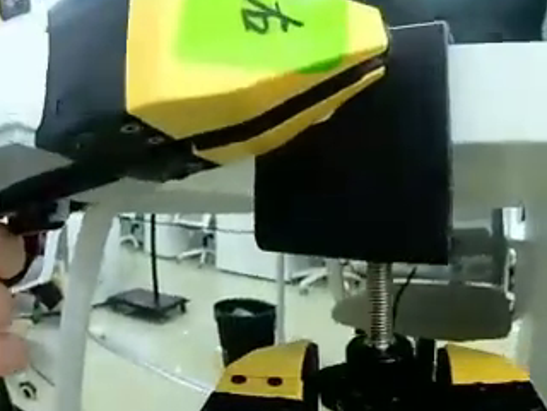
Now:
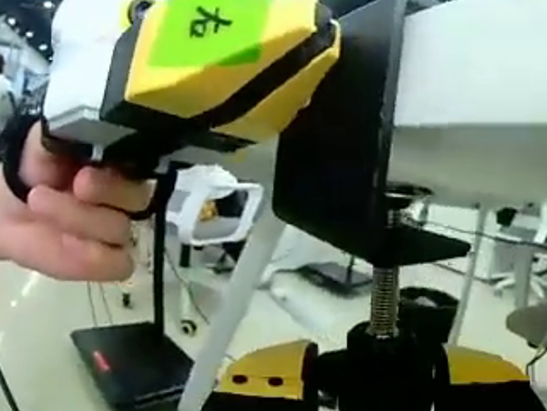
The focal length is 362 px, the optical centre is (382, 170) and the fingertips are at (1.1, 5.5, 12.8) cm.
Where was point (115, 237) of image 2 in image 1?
[3, 318]
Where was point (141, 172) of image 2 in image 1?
[36, 221]
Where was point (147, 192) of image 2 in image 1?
[22, 248]
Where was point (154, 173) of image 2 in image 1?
[50, 222]
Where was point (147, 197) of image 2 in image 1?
[23, 254]
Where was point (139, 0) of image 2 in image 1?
out of view
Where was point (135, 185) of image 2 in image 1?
[13, 241]
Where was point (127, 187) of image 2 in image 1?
[7, 245]
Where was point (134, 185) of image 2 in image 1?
[12, 242]
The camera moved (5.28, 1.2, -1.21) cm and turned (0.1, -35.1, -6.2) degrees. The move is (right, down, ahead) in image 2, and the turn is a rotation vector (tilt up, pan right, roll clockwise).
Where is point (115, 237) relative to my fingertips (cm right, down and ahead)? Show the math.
In image 1: (3, 318)
Lens distortion: too large to triangulate
Depth: about 13.4 cm
Right of the camera: about -12.5 cm
Down from the camera: about 3.1 cm
From the fingertips = (right, down, depth) - fingertips = (-12.5, 3.1, 13.4) - (1.1, 5.5, 12.8) = (-13.6, -2.4, 0.6) cm
If I closed now, would that point be between the fingertips? no
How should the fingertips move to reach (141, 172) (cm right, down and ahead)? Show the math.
In image 1: (36, 221)
Lens distortion: too large to triangulate
Depth: about 14.0 cm
Right of the camera: about -11.1 cm
Down from the camera: about 0.1 cm
From the fingertips = (right, down, depth) - fingertips = (-11.1, 0.1, 14.0) - (1.1, 5.5, 12.8) = (-12.2, -5.4, 1.2) cm
If I closed now, would that point be between the fingertips? no
